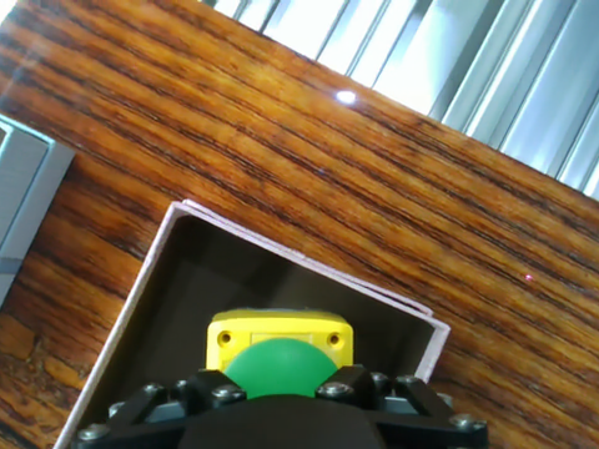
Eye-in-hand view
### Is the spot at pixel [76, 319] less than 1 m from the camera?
yes

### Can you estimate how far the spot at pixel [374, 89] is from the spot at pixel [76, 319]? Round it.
approx. 0.29 m

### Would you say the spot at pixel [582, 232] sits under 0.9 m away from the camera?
yes

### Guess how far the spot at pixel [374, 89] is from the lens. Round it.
approx. 0.43 m

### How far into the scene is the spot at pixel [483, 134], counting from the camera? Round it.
approx. 0.43 m

